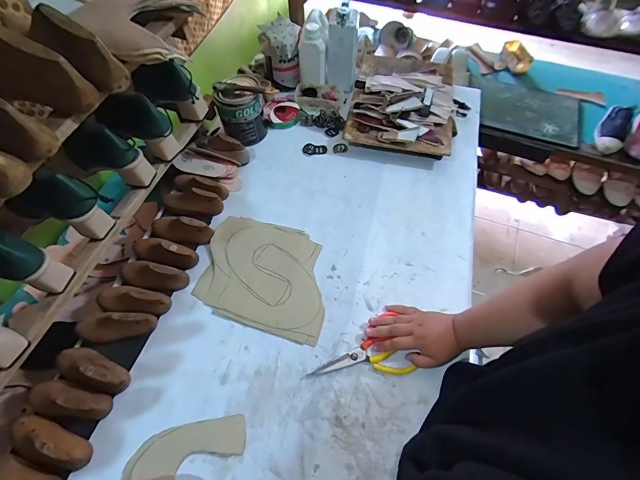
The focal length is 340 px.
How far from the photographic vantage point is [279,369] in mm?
595

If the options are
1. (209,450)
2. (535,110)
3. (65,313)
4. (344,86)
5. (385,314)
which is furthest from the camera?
(535,110)

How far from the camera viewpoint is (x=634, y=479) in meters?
0.18

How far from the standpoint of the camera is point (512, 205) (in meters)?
1.64

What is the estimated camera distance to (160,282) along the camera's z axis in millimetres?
654

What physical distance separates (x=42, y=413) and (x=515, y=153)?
137.7 centimetres

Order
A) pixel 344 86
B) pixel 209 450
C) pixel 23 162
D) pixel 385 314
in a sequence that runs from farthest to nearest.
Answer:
pixel 344 86, pixel 385 314, pixel 209 450, pixel 23 162

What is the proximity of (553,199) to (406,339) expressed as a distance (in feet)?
3.81

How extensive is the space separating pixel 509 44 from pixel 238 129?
1.11 meters

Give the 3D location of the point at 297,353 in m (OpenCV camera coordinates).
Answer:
(-0.041, 0.203, 0.609)

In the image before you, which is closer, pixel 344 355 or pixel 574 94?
pixel 344 355

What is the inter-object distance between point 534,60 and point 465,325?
46.27 inches

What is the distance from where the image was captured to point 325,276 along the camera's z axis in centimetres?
68.2

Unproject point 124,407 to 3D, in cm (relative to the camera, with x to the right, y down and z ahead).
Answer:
(-32.6, 27.8, 56.3)

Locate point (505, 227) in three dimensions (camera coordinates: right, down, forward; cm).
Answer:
(88.5, -6.1, 161.8)

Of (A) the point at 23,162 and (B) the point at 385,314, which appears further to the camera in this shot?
(B) the point at 385,314

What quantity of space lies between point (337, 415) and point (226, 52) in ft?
5.10

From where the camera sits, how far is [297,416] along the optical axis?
0.56 m

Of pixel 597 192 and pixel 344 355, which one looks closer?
pixel 344 355

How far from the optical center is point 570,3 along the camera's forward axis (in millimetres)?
877

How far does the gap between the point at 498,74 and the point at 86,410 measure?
1.51 m

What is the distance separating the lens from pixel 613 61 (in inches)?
44.28

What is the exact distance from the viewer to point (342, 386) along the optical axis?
0.58 metres
